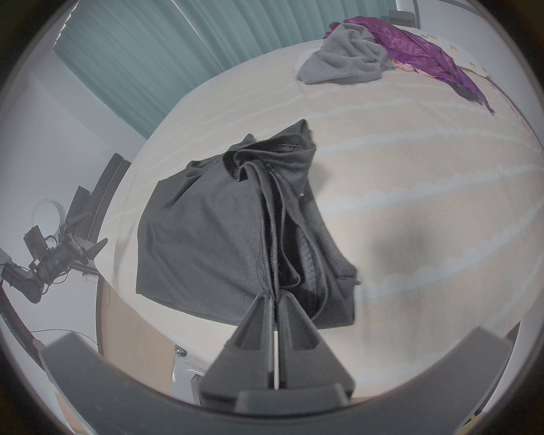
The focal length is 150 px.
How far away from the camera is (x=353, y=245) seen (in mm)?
112

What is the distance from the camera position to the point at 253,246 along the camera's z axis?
128mm

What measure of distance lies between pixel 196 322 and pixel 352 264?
16.8cm

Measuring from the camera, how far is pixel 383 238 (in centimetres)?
10.4

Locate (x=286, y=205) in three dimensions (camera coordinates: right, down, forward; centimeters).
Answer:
(1.2, -1.0, 12.1)

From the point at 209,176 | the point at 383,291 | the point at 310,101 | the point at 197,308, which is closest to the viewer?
the point at 383,291

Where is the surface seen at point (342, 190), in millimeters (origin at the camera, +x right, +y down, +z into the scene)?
(69, -26, 133)

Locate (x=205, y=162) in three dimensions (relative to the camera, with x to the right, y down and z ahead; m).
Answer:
(-0.106, -0.088, 0.216)

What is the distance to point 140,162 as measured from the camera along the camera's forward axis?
1.667 ft

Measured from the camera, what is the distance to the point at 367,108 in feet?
0.53

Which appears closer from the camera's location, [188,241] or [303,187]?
[303,187]

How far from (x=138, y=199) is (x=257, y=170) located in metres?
0.42

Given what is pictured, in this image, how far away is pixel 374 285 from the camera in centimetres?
9.3

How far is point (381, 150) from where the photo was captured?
132 millimetres

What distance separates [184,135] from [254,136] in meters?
0.30

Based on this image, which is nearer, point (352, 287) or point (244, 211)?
point (352, 287)

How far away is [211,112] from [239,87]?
0.15 meters

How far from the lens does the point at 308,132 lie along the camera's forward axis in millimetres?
169

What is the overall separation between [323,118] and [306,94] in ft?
0.33

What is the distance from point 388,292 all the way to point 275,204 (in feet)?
0.38

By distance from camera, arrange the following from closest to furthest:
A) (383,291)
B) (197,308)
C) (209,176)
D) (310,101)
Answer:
(383,291) → (197,308) → (209,176) → (310,101)

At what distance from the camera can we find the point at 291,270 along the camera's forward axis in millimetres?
105

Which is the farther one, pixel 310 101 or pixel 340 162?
pixel 310 101
